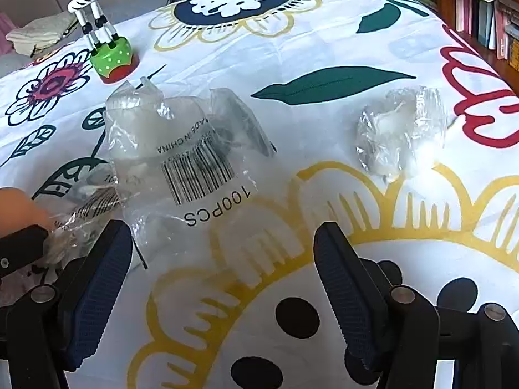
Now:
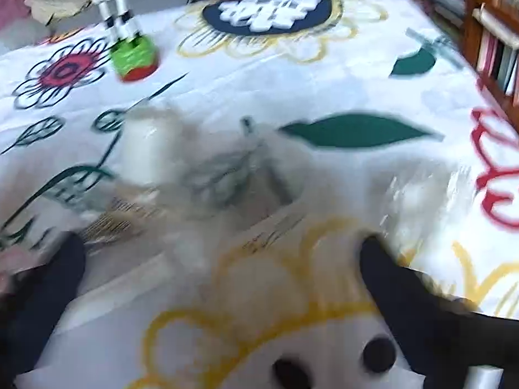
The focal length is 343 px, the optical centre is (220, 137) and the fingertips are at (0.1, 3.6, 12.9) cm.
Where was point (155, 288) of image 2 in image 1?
[152, 254]
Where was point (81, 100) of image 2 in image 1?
[69, 106]
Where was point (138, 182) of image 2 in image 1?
[127, 158]
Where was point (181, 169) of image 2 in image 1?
[166, 141]
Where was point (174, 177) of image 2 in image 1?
[160, 149]
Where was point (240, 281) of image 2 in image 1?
[233, 232]
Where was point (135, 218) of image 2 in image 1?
[127, 190]
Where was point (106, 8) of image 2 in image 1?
[82, 15]
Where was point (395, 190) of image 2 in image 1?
[366, 121]
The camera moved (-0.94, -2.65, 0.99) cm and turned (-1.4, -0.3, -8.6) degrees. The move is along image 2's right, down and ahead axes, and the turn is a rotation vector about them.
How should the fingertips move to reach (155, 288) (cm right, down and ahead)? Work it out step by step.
In image 1: (152, 254)
Lens distortion: too large to triangulate
Depth by eye ≈ 16.3 cm
Right of the camera ≈ -3.4 cm
Down from the camera ≈ 7.8 cm
From the fingertips = (right, down, depth) − fingertips = (-3.4, 7.8, 16.3) − (0.1, 3.6, 12.9) = (-3.5, 4.2, 3.4) cm
Would the fingertips close on that exact spot? no
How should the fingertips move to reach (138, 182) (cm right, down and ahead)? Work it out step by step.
In image 1: (127, 158)
Lens distortion: small
Without the rotation = (127, 158) rotated by (1.4, 0.3, 8.6) degrees = (128, 136)
Shift in y = 136 − 182 = -46 px
Pixels from centre = 136 − 137 = -1 px
Depth = (focal length × move down − pixels from centre × move ahead) / shift = (343 × (-2.65) − (-1) × 0.99) / (-46) = (-908.95 − (-0.99)) / (-46) = -907.96 / (-46) = 19.7 cm
Right of the camera ≈ -4.9 cm
Down from the camera ≈ 2.6 cm
From the fingertips = (right, down, depth) − fingertips = (-4.9, 2.6, 19.7) − (0.1, 3.6, 12.9) = (-5.0, -1.0, 6.8) cm
Would the fingertips close on that exact spot? no
